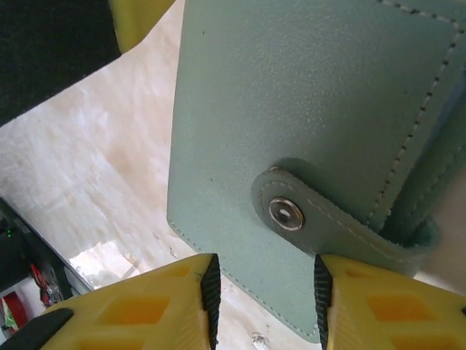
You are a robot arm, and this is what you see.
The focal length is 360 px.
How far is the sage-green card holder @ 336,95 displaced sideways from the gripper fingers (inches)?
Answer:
right: 0.5
